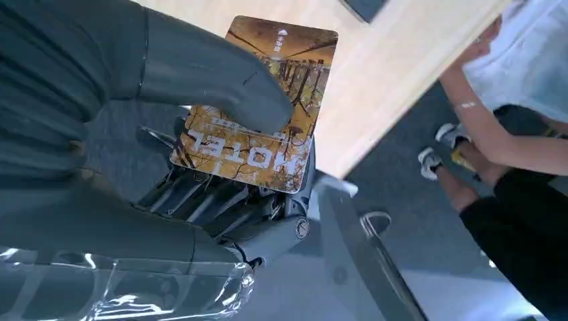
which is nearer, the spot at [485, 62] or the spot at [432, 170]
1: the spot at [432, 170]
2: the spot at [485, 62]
2: the spot at [485, 62]
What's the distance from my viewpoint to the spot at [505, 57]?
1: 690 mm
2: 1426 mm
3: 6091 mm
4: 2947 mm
1: 690 mm
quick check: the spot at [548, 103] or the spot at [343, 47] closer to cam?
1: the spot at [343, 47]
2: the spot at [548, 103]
1: the spot at [343, 47]
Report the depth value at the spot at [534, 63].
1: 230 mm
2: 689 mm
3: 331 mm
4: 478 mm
2: 689 mm
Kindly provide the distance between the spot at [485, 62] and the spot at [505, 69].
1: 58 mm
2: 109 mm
1: 58 mm
